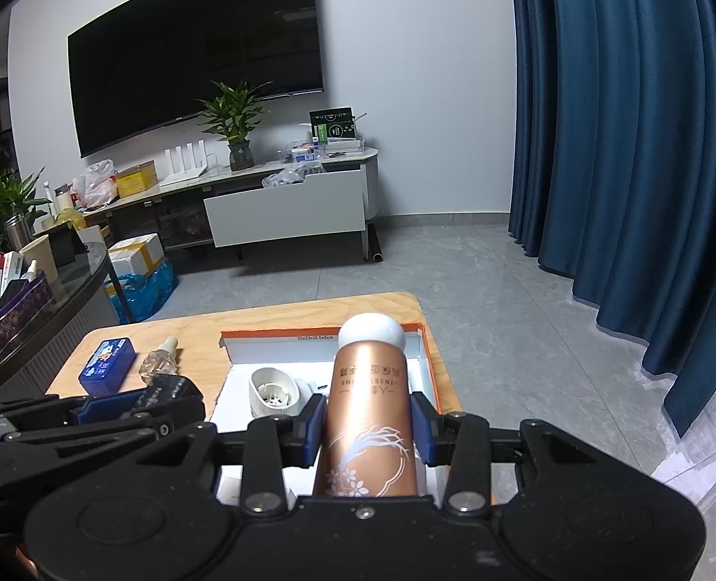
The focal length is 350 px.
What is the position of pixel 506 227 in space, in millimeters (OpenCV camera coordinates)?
(775, -343, 1686)

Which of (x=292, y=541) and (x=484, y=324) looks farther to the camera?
(x=484, y=324)

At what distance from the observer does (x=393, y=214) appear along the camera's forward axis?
1.707 m

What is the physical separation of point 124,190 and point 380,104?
1263mm

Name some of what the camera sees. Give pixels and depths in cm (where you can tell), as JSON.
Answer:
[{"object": "white plug-in holder", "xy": [274, 391], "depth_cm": 29.1}, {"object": "glass-topped dark counter", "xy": [59, 298]}, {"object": "TV cabinet", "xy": [288, 209], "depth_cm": 122.1}, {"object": "white round cap", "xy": [372, 330], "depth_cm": 14.1}]

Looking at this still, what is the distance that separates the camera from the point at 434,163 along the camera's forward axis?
5.095ft

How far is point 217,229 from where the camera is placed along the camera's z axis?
1.241m

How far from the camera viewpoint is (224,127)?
124.9 cm

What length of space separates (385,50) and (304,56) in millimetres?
353

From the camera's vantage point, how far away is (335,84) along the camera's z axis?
136.0 cm

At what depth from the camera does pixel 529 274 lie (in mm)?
1258

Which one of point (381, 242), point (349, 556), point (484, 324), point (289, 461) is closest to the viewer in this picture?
point (349, 556)

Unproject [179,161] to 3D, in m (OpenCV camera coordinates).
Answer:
(-0.867, -0.642, 1.452)

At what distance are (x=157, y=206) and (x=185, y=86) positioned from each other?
23.06 inches

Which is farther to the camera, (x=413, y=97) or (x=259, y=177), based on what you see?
(x=413, y=97)

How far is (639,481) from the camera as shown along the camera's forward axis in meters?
0.046

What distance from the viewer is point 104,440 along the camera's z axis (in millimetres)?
84

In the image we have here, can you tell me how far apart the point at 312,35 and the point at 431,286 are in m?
1.185
